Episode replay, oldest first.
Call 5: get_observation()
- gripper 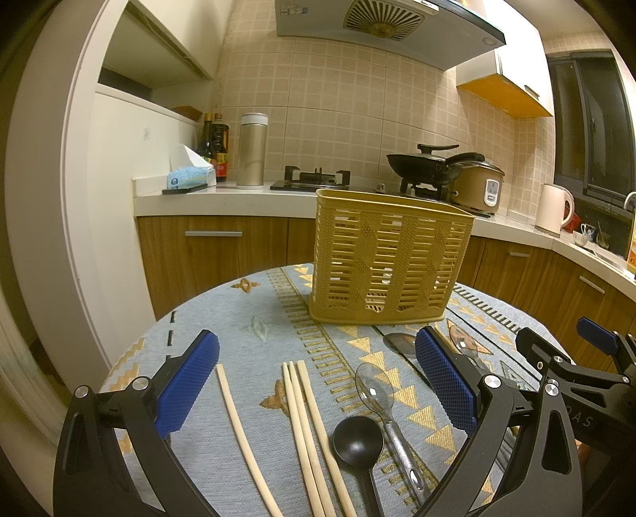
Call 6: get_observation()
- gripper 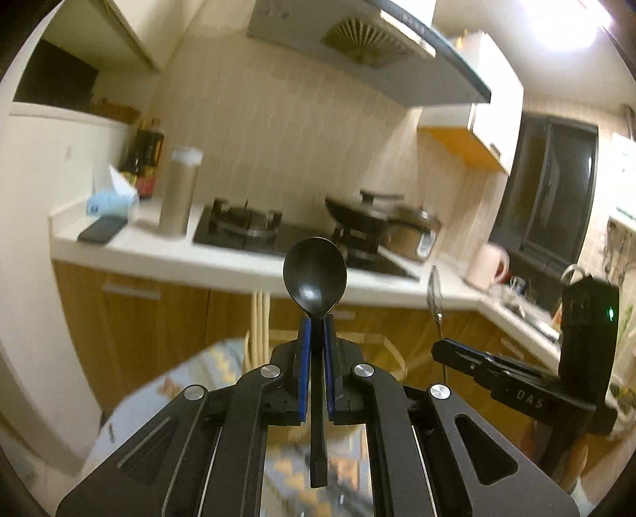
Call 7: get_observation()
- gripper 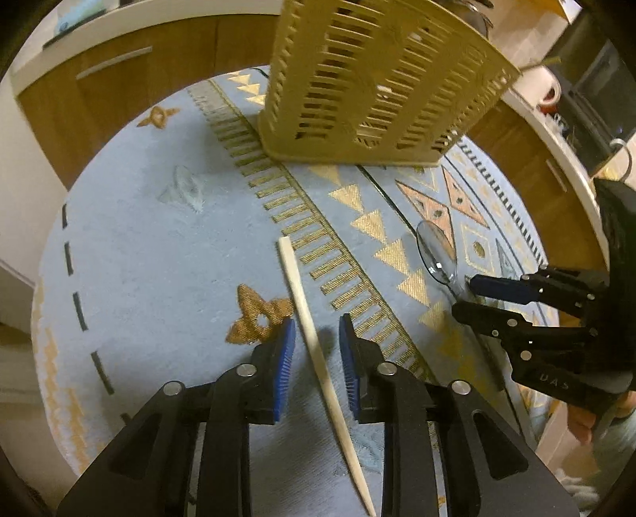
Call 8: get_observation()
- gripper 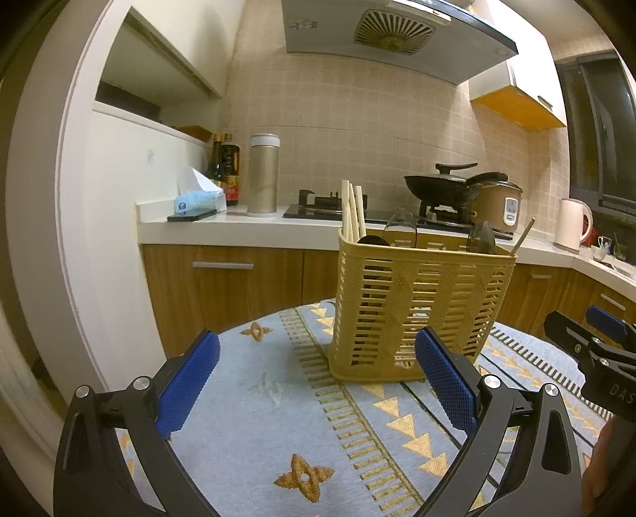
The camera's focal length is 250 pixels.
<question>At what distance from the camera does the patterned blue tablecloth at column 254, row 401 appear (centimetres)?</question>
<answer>19.8 centimetres</answer>
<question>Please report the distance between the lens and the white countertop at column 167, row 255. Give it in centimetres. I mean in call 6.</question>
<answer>40.1 centimetres</answer>
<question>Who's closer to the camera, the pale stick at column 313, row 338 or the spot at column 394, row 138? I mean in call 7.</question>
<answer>The pale stick at column 313, row 338</answer>
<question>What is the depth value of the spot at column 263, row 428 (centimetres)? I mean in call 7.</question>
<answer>10.7 centimetres</answer>
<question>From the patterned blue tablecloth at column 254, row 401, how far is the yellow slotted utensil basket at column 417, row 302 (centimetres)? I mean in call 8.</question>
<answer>17.4 centimetres</answer>
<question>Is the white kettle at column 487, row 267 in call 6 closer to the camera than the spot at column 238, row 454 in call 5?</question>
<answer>No</answer>
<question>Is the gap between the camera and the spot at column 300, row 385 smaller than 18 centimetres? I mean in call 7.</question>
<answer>Yes</answer>
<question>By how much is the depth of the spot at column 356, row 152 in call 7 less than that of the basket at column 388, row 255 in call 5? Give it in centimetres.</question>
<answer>7.3 centimetres</answer>
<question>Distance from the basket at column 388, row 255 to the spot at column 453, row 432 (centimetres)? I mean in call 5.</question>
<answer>18.7 centimetres</answer>
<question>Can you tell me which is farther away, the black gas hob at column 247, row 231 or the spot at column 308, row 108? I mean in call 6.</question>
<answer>The spot at column 308, row 108</answer>
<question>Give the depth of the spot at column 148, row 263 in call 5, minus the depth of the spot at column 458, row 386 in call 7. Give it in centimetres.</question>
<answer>46.9 centimetres</answer>
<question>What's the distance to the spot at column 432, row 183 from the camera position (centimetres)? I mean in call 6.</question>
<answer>128.7 centimetres</answer>
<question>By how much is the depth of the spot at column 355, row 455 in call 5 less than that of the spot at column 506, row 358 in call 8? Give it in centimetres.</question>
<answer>11.6 centimetres</answer>
